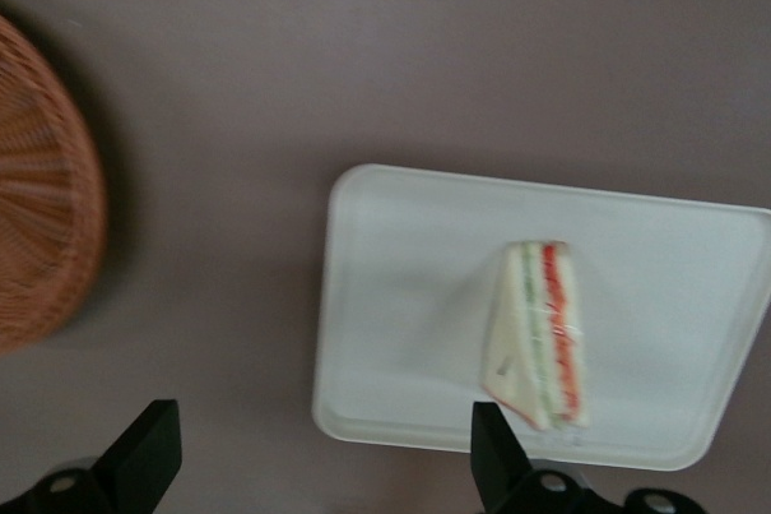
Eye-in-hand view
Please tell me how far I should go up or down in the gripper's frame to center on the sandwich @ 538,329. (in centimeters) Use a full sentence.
For the arm to point straight at the sandwich @ 538,329, its up/down shift in the tool frame is 4.6 cm down.

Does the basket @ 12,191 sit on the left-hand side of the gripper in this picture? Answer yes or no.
yes

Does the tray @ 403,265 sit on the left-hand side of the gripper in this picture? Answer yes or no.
no

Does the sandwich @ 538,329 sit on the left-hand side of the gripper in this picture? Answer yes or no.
no

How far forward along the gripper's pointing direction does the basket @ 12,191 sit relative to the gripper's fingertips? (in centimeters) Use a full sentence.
The along-axis distance from the fingertips to the basket @ 12,191 works out to 24.9 cm.

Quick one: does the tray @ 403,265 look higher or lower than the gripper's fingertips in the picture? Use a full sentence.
In the picture, the tray @ 403,265 appears higher than the gripper's fingertips.

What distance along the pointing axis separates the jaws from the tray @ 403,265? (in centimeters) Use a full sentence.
Moving straight along its axis, the tool tip reaches the level of the tray @ 403,265 after 26.2 cm.

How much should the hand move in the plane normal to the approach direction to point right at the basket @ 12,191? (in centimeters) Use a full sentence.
The alignment correction needed for the basket @ 12,191 in the gripper's own frame is 27.4 cm left and 5.7 cm up.

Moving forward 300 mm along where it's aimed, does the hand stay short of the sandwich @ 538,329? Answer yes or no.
no

